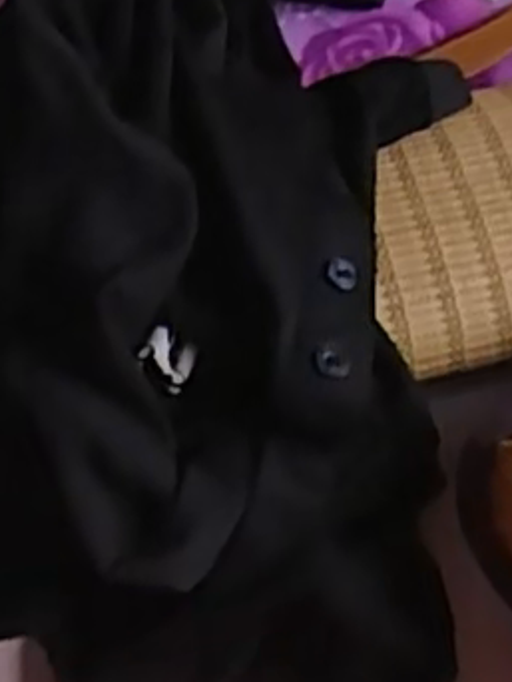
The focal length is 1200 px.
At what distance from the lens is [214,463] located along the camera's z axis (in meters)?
0.441

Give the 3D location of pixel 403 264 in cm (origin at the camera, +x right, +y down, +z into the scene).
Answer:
(6.1, -3.2, 49.7)

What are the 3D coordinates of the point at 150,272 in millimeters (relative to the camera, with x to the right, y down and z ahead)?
(-38, -25, 431)

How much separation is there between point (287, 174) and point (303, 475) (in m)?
0.124

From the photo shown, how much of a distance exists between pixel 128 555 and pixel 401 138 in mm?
219

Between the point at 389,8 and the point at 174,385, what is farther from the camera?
the point at 389,8

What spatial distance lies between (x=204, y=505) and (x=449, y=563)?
4.14 inches

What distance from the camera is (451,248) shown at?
1.645 feet

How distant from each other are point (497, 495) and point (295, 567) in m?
0.079

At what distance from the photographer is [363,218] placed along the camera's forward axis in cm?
47.2

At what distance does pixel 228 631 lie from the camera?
453 mm

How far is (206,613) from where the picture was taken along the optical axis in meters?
0.453

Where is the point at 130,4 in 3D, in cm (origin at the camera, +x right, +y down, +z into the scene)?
(-4.7, -12.5, 44.3)

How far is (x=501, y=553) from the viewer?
0.429m

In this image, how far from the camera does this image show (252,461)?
0.437 meters

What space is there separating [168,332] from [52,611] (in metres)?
0.113

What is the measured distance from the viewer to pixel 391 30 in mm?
641

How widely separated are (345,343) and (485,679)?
13.4 cm

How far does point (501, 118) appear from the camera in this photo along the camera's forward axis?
20.95 inches

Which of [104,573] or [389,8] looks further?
[389,8]
